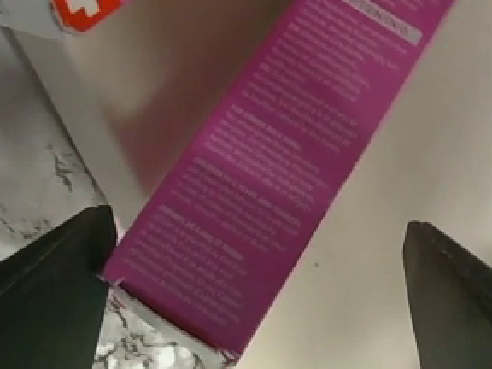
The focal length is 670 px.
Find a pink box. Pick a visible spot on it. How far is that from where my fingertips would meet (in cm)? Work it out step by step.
Where the fingertips would meet: at (259, 236), depth ≈ 14.9 cm
Pink box: at (205, 258), depth ≈ 13.6 cm
Ahead = object depth − fingertip depth = 13.6 − 14.9 = -1.3 cm
Right of the fingertips ≈ -1.0 cm
Down from the fingertips ≈ 0.3 cm
Straight-line distance = √(ahead² + right² + down²) = √((-1.3)² + (-1.0)² + 0.3²) = 1.7 cm
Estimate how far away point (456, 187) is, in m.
0.337
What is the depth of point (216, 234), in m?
0.137
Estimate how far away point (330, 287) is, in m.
0.268
